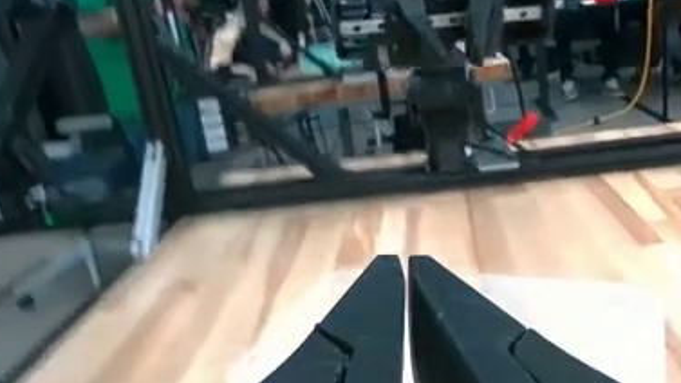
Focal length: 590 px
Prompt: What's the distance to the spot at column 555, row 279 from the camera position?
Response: 49.4 cm.

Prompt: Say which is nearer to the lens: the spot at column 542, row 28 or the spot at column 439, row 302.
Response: The spot at column 439, row 302.

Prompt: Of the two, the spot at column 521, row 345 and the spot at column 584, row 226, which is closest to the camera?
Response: The spot at column 521, row 345.

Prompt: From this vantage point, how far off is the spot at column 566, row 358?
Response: 6.7 cm.

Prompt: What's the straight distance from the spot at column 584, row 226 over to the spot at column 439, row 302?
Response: 55.1 cm.

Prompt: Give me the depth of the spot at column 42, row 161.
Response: 85.8 cm.

